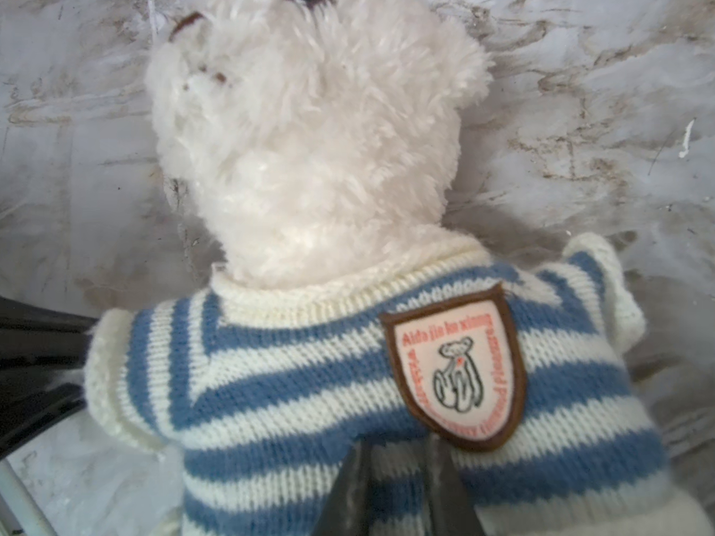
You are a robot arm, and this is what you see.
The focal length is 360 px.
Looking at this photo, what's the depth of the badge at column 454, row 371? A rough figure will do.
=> 0.09 m
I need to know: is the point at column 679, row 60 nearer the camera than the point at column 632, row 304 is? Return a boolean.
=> False
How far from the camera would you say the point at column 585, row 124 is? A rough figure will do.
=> 0.16 m
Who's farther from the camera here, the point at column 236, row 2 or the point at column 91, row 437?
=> The point at column 91, row 437
